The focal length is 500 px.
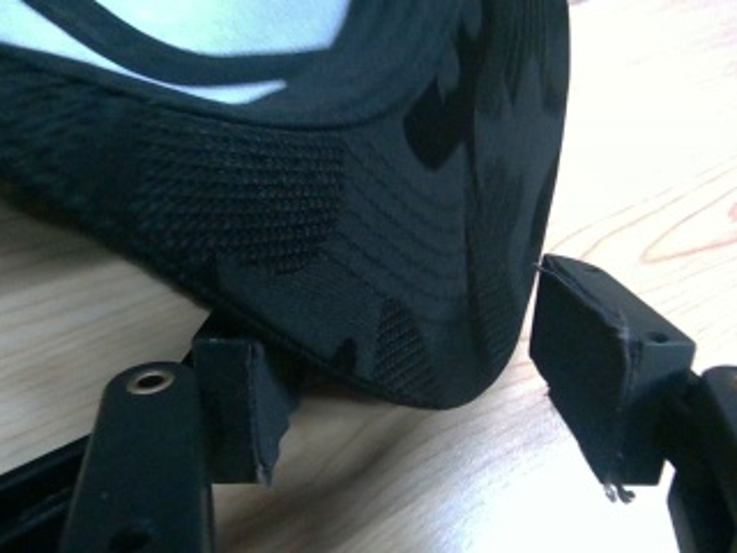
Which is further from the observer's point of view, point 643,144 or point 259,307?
point 643,144

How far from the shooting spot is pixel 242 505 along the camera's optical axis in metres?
0.105

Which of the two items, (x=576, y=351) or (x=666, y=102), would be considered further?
(x=666, y=102)

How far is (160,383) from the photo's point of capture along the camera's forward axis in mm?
71

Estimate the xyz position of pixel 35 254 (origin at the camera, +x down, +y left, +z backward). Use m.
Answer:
(-0.005, 0.082, -0.122)

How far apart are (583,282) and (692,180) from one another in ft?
0.423

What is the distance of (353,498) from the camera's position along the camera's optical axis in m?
0.109

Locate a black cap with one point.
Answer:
(346, 197)

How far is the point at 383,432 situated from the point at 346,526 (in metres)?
0.022

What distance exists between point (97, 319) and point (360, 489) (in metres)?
0.073

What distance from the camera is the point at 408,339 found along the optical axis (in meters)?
0.105

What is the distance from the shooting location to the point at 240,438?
0.074 m

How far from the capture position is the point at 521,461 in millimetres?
120

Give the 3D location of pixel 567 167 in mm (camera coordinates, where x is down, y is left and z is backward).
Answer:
(-38, -69, -172)

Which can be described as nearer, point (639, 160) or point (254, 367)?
point (254, 367)

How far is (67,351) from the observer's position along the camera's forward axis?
113 mm

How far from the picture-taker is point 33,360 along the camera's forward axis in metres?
0.111

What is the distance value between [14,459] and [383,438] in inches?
3.04
